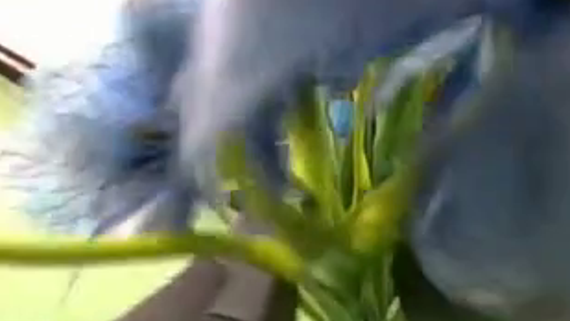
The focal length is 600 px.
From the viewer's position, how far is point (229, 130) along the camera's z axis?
0.081m

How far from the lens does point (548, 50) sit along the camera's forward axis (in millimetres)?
63

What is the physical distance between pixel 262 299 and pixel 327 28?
0.108ft

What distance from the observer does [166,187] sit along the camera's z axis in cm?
9.8

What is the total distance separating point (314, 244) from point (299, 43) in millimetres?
30

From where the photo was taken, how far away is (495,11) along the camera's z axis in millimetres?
67

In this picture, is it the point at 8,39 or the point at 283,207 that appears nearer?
the point at 283,207

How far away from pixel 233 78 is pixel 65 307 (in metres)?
0.327

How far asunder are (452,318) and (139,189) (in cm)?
5.3

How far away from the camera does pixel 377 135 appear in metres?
0.084

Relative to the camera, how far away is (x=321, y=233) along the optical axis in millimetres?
88

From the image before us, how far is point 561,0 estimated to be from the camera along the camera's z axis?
64mm

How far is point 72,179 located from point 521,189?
0.073 meters

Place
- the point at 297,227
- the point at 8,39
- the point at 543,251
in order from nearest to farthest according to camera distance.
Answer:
the point at 543,251 < the point at 297,227 < the point at 8,39

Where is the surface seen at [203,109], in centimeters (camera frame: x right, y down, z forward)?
(-1.1, -0.7, 8.2)

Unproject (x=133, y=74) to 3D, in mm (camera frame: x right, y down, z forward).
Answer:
(-25, -14, 98)

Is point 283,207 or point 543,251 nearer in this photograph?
point 543,251

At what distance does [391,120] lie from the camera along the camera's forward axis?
0.270 ft

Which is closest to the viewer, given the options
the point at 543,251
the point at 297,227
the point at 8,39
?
the point at 543,251

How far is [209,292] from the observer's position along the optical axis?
0.067m

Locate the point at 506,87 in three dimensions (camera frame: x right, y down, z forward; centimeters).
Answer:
(2.4, -0.8, 6.5)
